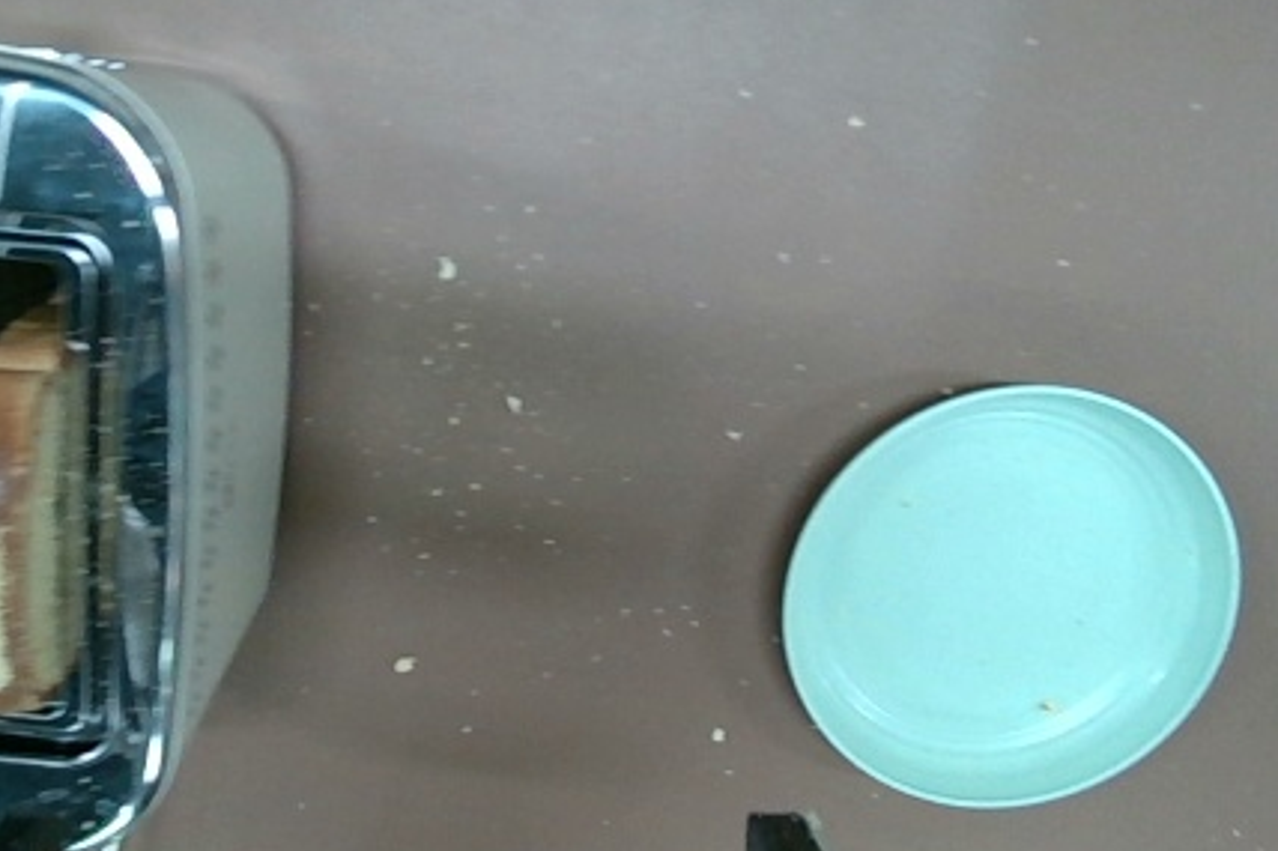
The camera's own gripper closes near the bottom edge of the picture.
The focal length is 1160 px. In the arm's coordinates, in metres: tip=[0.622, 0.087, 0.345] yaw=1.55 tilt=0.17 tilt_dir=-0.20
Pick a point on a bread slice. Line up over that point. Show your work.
Bread slice: at (16, 449)
Spot straight below the gripper: (481, 342)
Gap right in the picture ≈ -0.108 m
Gap up in the picture ≈ 0.020 m, after correcting for the viewing angle (in raw pixels, the point is below the landing spot)
Picture right, in the arm's axes = (cos(yaw), sin(yaw)) = (cos(1.55), sin(1.55)) = (0.021, 1.000)
Picture up, in the arm's axes = (-sin(yaw), cos(yaw)) = (-1.000, 0.021)
Move = gap right × picture right + gap up × picture up = -0.108 × (0.021, 1.000) + 0.020 × (-1.000, 0.021) = (-0.022, -0.108) m
New position = tip + move = (0.622, 0.087) + (-0.022, -0.108) = (0.600, -0.021) m
Distance to move = √((-0.022)² + (-0.108)²) = 0.110 m
Lined up already (within 0.02 m)? 0.110 ≥ 0.02, so no
